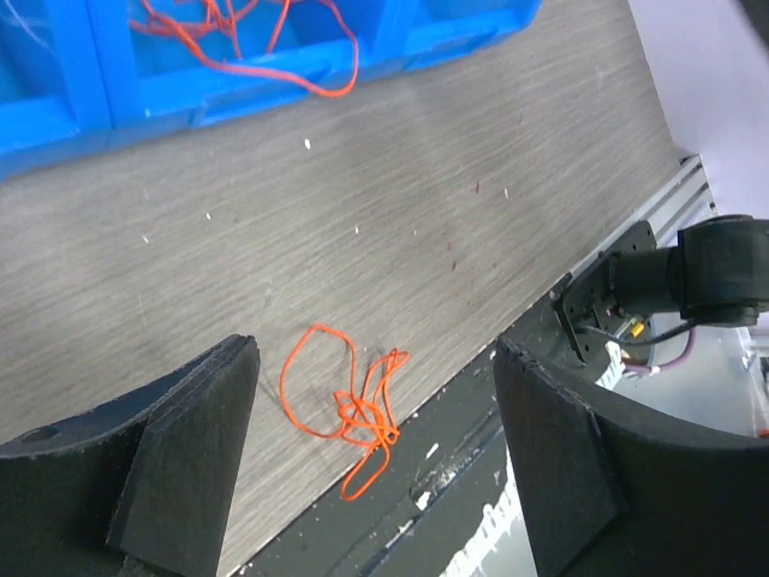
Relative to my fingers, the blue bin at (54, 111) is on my left.
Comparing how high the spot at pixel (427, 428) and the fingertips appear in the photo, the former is lower.
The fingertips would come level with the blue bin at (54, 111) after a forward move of 0.078 m.
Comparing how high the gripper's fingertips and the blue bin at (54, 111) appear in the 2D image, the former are lower.
